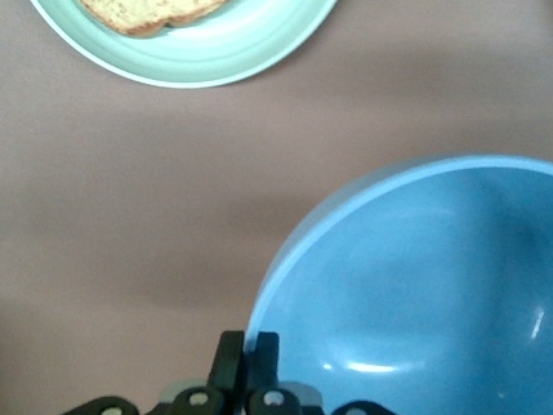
Query: Judging from the image, how far is the surface at <169, 56> from the surface at <476, 375>?
Result: About 237 mm.
Query: Can you tell if the surface at <543, 407> is more than 100 mm away from the camera? Write 1 for yes and 0 for no.
Result: 1
Query: Tell me the distance between the camera and the surface at <476, 375>.
Result: About 196 mm.
Query: Estimate the camera's range to the surface at <169, 56>.
Result: About 300 mm.
Query: Need the farther of the surface at <25, 365> and the surface at <188, 31> from the camera.
Result: The surface at <25, 365>.
Query: what is distance of the surface at <386, 17> to the camera
Result: About 301 mm.
Query: Based on this photo, what's the distance between the surface at <386, 17> and the surface at <188, 31>?
Result: About 121 mm.
